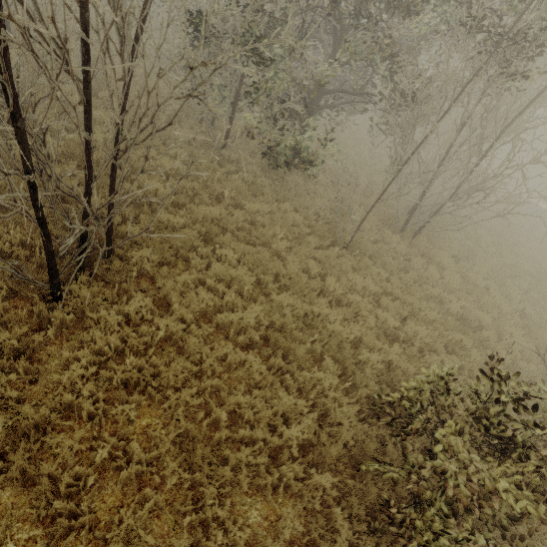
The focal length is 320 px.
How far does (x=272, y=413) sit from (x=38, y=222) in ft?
14.0

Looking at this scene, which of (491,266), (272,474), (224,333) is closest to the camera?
(272,474)

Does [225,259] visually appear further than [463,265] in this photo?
No

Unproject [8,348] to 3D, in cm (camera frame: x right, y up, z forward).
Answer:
(-353, -101, 410)

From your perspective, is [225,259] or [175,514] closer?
[175,514]

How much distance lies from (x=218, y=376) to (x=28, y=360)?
111 inches

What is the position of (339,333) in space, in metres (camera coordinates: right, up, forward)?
(1.49, -1.38, 7.24)

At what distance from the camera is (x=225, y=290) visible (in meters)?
6.81

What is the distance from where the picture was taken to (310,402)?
17.3 ft

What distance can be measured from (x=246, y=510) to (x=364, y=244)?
8205mm

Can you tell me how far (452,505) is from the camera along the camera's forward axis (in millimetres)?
3866

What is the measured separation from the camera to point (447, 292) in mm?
10723

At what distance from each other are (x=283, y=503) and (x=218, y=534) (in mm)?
1105

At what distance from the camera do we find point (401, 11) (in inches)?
292

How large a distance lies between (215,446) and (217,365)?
1318mm

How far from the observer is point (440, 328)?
8870 millimetres

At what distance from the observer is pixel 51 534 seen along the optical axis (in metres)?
3.27

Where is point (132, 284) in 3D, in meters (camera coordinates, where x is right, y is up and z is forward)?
(-2.73, -0.23, 6.07)

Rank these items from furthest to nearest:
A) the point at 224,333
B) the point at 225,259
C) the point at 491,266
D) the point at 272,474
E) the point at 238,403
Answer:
the point at 491,266, the point at 225,259, the point at 224,333, the point at 238,403, the point at 272,474

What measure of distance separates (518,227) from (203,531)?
83.7 ft

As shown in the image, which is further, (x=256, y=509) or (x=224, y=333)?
(x=224, y=333)

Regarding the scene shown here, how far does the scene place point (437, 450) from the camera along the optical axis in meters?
3.77
